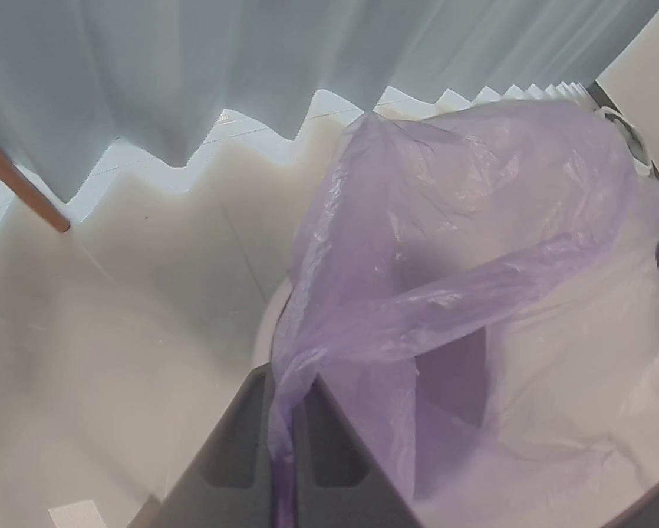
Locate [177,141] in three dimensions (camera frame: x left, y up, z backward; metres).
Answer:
(0.218, 0.173, -0.381)

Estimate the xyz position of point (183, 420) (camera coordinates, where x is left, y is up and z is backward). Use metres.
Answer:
(0.195, -0.228, -0.383)

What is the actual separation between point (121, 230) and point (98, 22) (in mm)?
303

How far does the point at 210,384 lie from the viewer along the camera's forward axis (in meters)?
0.413

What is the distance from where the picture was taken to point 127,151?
1.424 ft

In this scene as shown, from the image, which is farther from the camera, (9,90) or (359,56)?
(359,56)

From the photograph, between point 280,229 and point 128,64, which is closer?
point 128,64

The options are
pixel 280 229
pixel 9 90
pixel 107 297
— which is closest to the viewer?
pixel 9 90

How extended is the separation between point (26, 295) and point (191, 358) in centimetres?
27.3

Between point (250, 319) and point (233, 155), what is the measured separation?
29.8cm

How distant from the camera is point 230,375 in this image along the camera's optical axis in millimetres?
429

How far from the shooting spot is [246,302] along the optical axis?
0.451 m

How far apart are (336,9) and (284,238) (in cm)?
36.6

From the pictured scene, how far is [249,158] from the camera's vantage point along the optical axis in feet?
1.742

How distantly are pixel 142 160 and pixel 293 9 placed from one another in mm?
356

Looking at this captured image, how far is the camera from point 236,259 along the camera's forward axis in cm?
46.4

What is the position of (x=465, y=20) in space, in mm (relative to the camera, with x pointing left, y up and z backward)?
(-314, 494, -507)

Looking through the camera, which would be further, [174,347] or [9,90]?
[174,347]

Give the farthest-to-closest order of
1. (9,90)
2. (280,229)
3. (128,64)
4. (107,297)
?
(280,229) > (107,297) > (128,64) > (9,90)

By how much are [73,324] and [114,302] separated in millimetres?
70

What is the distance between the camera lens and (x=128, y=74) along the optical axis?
0.273 m

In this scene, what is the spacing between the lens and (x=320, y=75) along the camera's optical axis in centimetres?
44.4

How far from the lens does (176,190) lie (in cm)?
46.3
